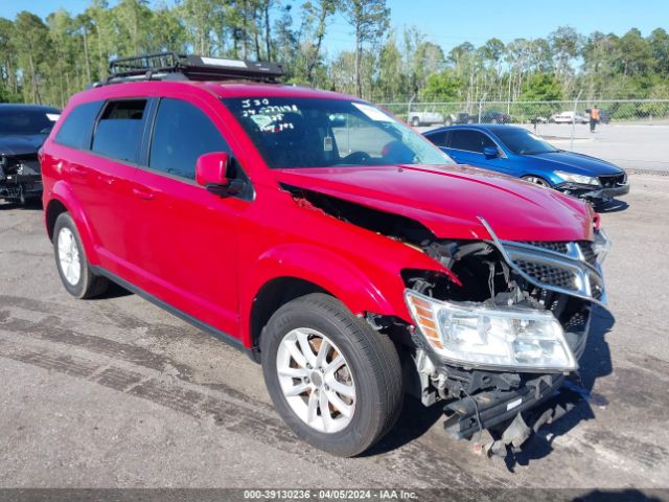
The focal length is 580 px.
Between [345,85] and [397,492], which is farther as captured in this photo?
[345,85]

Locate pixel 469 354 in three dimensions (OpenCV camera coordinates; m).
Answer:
(0.57, 0.44, 2.47)

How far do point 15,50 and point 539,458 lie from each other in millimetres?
71931

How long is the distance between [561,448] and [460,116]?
28230 millimetres

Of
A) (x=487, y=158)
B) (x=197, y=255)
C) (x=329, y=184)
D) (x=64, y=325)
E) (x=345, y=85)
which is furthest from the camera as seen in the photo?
(x=345, y=85)

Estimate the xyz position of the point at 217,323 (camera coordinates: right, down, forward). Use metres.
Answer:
(-0.72, 0.45, 3.60)

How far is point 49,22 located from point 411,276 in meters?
68.3

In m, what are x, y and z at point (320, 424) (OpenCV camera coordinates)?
(-0.07, 0.90, 3.02)

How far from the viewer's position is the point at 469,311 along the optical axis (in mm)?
2473

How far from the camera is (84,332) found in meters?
4.67

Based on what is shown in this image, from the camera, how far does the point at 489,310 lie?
250 centimetres

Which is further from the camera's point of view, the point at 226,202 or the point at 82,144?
the point at 82,144

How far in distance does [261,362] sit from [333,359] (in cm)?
57

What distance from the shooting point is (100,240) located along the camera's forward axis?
4730mm

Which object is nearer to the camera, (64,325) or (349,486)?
(349,486)

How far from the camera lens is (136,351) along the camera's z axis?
4.29m

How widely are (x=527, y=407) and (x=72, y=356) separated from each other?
321 cm

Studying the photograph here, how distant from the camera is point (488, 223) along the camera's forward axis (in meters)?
2.72

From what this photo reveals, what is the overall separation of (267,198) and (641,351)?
10.0 feet

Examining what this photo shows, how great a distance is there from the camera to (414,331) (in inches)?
99.8

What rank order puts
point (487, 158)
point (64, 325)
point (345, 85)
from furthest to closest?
point (345, 85), point (487, 158), point (64, 325)

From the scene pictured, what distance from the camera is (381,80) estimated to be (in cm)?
6106

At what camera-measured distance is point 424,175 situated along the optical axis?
351 centimetres
